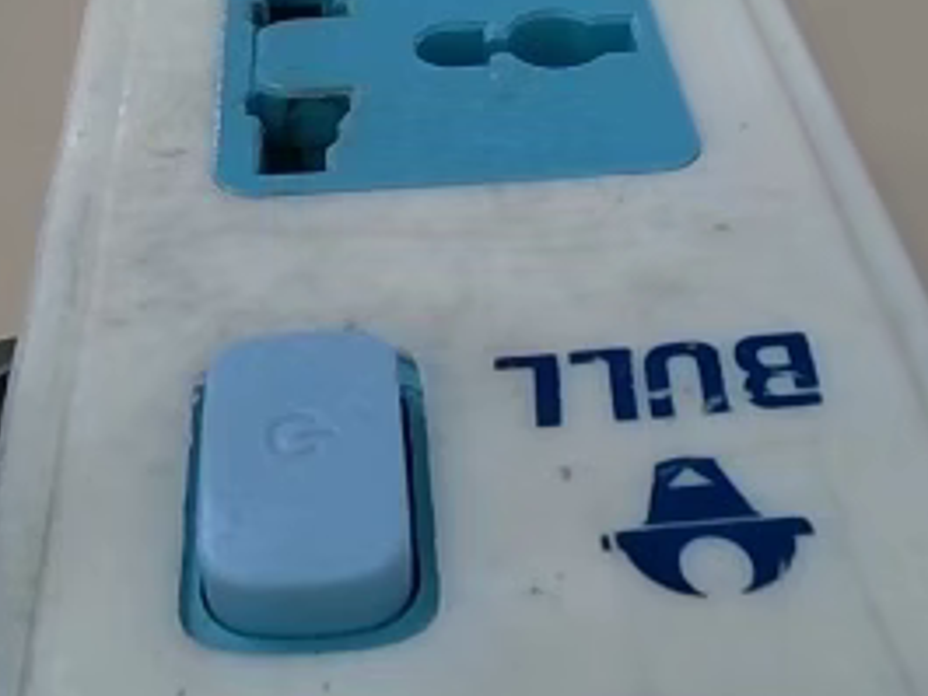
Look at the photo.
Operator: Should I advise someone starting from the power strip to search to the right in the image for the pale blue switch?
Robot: no
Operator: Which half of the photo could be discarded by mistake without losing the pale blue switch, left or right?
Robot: right
